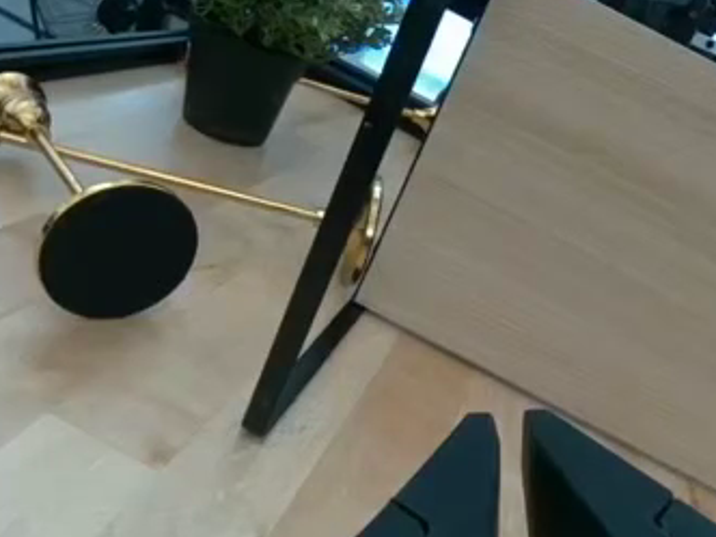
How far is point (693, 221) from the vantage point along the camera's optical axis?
0.332 m

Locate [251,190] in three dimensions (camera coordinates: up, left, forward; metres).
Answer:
(0.051, 0.070, 0.485)

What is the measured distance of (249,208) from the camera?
460 mm

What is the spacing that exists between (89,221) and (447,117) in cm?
17.3

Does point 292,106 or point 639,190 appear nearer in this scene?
point 639,190

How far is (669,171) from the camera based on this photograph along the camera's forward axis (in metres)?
0.327

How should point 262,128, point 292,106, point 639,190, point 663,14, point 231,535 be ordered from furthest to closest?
1. point 292,106
2. point 262,128
3. point 663,14
4. point 639,190
5. point 231,535

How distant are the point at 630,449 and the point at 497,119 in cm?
20.2

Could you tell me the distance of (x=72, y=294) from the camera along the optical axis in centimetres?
31.0

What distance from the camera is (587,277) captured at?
36.1 cm

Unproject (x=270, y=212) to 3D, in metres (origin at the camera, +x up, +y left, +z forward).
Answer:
(0.036, 0.055, 0.463)

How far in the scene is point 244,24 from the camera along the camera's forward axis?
485mm

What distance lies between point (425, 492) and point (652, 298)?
1.035 ft

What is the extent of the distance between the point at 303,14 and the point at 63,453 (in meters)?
0.316

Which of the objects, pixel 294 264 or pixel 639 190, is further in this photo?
pixel 294 264

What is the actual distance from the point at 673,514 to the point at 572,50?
294mm

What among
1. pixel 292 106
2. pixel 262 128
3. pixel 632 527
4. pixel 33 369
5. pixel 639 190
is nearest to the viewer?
pixel 632 527

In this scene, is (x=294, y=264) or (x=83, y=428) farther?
(x=294, y=264)

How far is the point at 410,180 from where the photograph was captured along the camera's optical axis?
1.225 ft

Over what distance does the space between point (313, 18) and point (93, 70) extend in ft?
0.674

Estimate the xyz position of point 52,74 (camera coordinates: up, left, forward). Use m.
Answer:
(0.139, 0.217, 0.539)

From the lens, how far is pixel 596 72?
0.322 m

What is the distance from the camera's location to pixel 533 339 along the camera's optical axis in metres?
0.385
